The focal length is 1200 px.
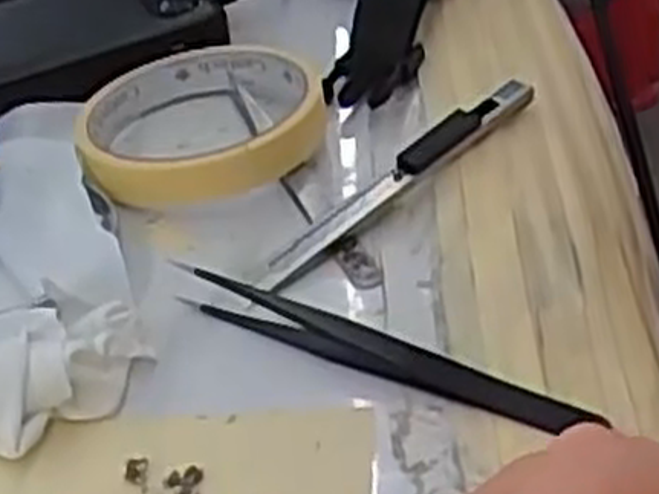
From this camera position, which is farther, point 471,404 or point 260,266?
point 260,266

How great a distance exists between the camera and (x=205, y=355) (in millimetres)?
345

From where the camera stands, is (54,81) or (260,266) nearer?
(260,266)

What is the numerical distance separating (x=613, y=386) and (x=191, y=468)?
0.372ft

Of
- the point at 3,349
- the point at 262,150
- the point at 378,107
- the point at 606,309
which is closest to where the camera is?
the point at 3,349

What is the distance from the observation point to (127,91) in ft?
1.489

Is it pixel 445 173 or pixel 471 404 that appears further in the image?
pixel 445 173

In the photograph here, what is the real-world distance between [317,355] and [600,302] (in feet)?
0.274

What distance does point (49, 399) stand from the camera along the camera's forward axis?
315 millimetres

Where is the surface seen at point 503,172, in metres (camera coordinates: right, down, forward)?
(0.057, -0.024, 0.399)

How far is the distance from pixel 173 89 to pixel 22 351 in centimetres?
17.0

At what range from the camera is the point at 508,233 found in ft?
1.225

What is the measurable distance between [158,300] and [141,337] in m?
0.024

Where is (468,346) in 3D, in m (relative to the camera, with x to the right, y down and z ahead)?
(0.038, 0.028, 0.336)

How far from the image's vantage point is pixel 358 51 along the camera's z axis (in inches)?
18.03

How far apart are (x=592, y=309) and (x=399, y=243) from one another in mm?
64

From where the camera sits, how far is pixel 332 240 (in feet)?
1.235

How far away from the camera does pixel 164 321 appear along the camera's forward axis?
0.354 meters

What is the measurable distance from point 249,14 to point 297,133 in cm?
14.0

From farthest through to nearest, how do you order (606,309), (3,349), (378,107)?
(378,107) > (606,309) > (3,349)

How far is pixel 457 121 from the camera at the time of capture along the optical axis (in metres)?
0.407

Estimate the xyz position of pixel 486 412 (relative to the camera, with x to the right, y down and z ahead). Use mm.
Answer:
(41, 43, 318)

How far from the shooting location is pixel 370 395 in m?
0.330
